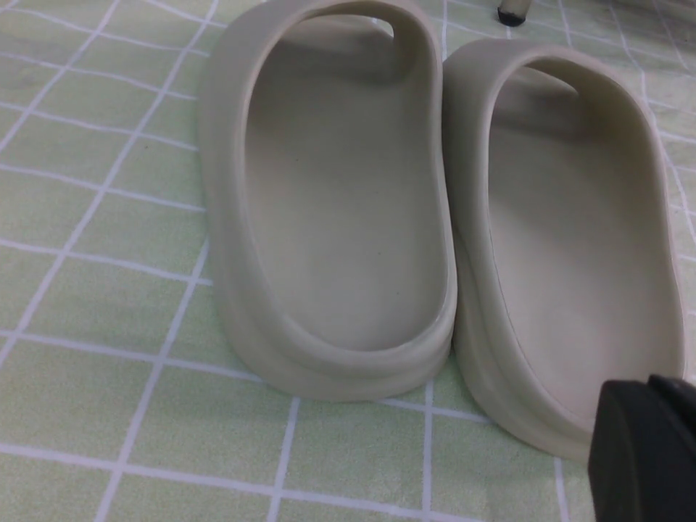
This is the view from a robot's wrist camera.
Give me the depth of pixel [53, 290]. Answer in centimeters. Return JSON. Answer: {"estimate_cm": 24}
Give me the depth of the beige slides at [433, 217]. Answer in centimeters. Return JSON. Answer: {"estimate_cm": 26}
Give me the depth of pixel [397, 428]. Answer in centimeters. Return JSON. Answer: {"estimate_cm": 23}
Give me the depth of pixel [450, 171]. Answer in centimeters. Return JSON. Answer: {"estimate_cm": 28}
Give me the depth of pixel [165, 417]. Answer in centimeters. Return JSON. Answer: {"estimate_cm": 22}
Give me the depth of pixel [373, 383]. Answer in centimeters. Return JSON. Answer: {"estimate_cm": 22}
